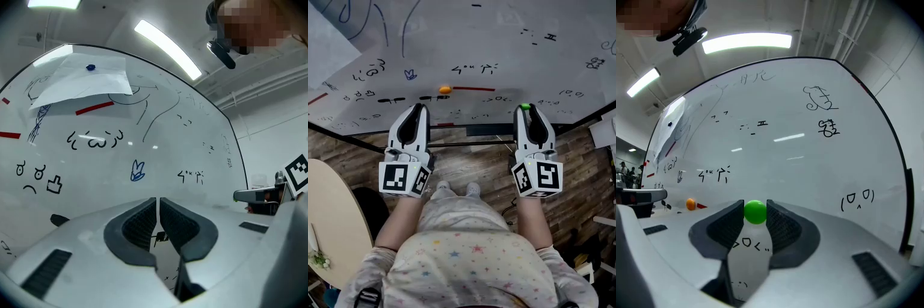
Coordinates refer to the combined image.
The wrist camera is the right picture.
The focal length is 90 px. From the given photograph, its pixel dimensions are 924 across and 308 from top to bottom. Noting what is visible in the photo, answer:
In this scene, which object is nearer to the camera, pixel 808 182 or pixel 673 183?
pixel 808 182

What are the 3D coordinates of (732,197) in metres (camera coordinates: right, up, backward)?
(-0.072, -0.086, -0.158)

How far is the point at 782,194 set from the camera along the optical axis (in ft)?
0.50

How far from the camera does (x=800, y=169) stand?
6.49 inches

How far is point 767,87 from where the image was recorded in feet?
0.82

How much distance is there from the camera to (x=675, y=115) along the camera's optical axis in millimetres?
288

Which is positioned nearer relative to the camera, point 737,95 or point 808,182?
point 808,182

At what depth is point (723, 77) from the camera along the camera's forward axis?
1.056 ft

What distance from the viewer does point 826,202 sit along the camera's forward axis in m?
0.14

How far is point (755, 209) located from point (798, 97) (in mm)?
271

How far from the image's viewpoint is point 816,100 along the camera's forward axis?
0.21m

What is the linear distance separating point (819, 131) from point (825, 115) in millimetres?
55

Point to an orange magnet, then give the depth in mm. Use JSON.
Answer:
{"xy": [691, 205], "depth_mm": 149}

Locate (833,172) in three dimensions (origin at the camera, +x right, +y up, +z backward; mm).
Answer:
(122, -34, -156)

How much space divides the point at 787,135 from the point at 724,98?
0.832ft

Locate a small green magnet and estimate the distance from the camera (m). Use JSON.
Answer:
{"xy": [755, 212], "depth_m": 0.100}

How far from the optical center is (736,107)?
234 mm

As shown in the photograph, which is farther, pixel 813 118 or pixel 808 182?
pixel 813 118

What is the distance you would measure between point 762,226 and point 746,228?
0.03m
